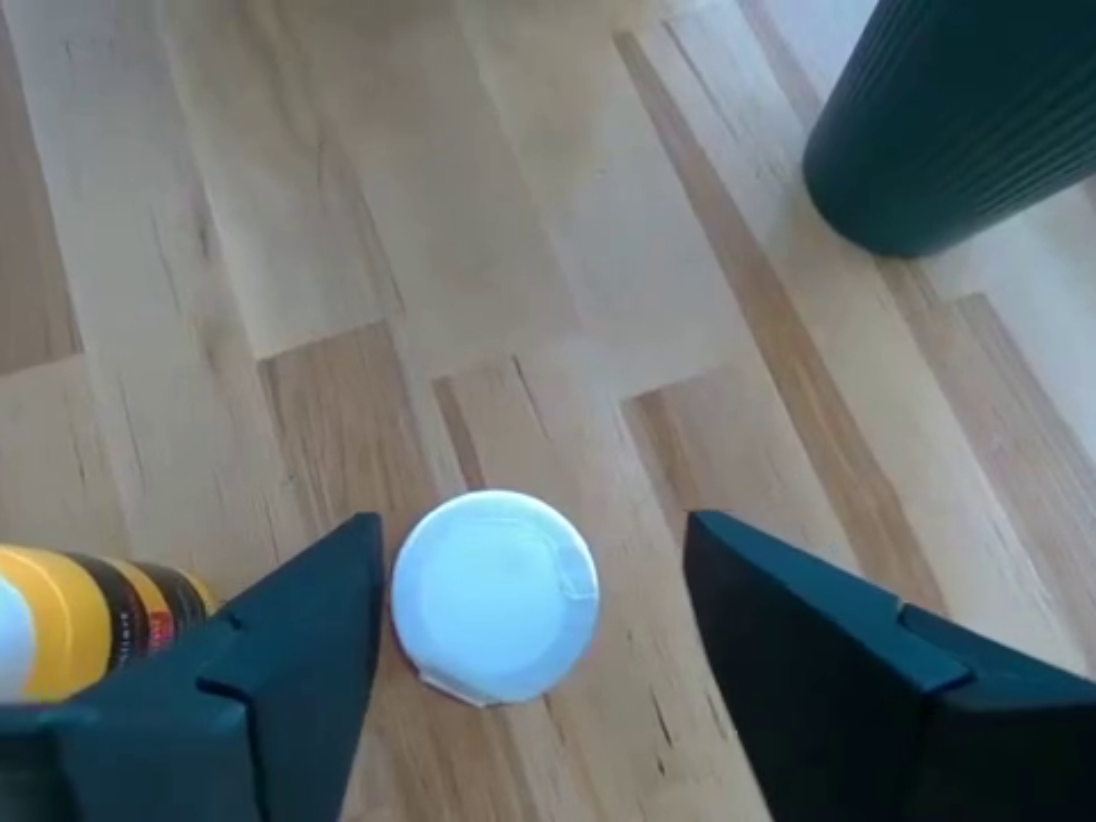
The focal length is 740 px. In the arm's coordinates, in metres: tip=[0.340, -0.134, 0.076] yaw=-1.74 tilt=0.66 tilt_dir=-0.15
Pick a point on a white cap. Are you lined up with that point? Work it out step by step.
White cap: pixel (496, 592)
Going straight down, the gripper lands at: (549, 535)
Error right in the picture: about -0.008 m
Error up in the picture: about -0.009 m
Picture right, in the arm's axes = (cos(yaw), sin(yaw)) = (cos(-1.74), sin(-1.74)) = (-0.168, -0.986)
Picture up, in the arm's axes = (-sin(yaw), cos(yaw)) = (0.986, -0.168)
Move = error right * picture right + error up * picture up = -0.008 * (-0.168, -0.986) + (-0.009) * (0.986, -0.168) = (-0.008, 0.009) m
Target = tip + move = (0.340, -0.134) + (-0.008, 0.009) = (0.332, -0.125) m
Distance to move = sqrt((-0.008)^2 + 0.009^2) = 0.012 m
Lined up (within 0.02 m)? 0.012 < 0.02, so yes
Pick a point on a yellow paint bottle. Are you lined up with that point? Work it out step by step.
Yellow paint bottle: pixel (110, 606)
Going straight down, the gripper lands at: (549, 535)
Error right in the picture: about -0.076 m
Error up in the picture: about -0.010 m
Picture right, in the arm's axes = (cos(yaw), sin(yaw)) = (cos(-1.74), sin(-1.74)) = (-0.168, -0.986)
Picture up, in the arm's axes = (-sin(yaw), cos(yaw)) = (0.986, -0.168)
Move = error right * picture right + error up * picture up = -0.076 * (-0.168, -0.986) + (-0.010) * (0.986, -0.168) = (0.003, 0.077) m
Target = tip + move = (0.340, -0.134) + (0.003, 0.077) = (0.343, -0.057) m
Distance to move = sqrt(0.003^2 + 0.077^2) = 0.077 m
Lined up (within 0.02 m)? 0.077 >= 0.02, so no
